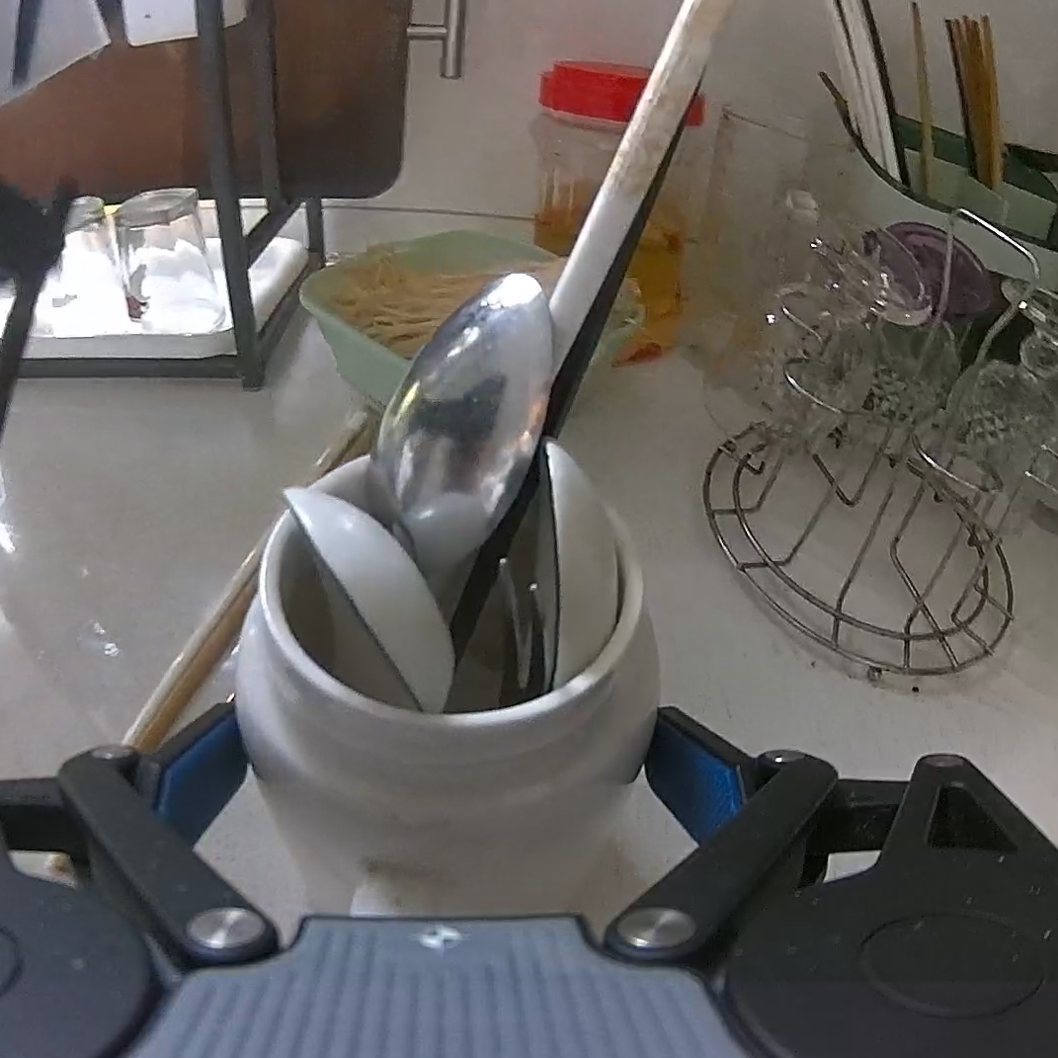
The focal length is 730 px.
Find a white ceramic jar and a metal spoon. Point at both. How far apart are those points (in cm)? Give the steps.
White ceramic jar: pixel (401, 811), depth ≈ 9.7 cm
Metal spoon: pixel (461, 423), depth ≈ 10.8 cm
Gap in the image plane ≈ 5.6 cm
Depth gap = 10.8 - 9.7 = 1.1 cm
Total distance = √(gap in the image plane² + depth gap²) = √(5.6² + 1.1²) = 5.7 cm
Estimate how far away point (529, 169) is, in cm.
43.8
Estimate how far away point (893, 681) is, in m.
0.254
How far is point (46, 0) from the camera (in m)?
0.256
